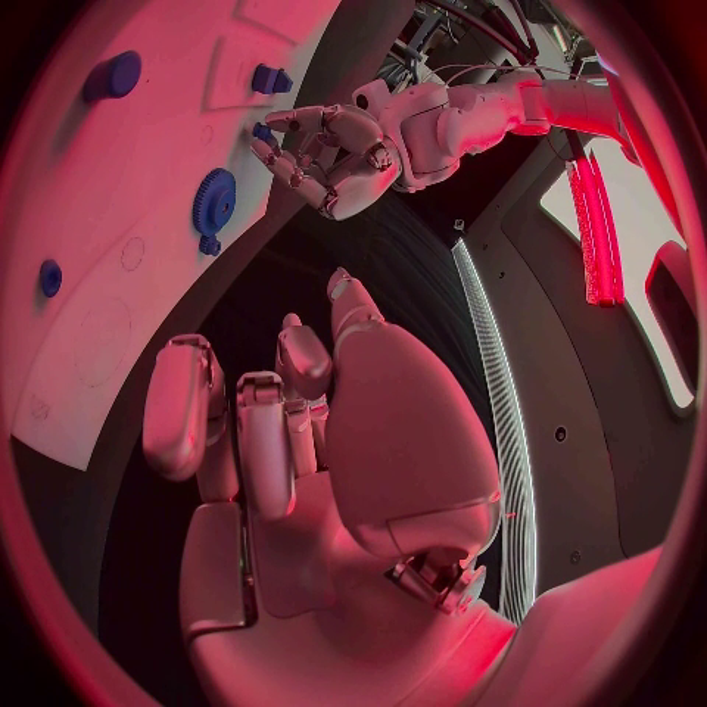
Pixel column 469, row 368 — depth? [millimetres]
Pixel column 469, row 368 sits about 1439 mm away.
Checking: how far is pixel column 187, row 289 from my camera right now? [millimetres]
I'd estimate 189 mm.
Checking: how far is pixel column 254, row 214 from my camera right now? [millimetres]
275 mm or so.
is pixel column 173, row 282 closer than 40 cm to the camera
yes
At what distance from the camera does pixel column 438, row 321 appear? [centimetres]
139.6 cm.
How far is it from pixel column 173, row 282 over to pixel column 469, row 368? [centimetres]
Approximately 174.1 cm.
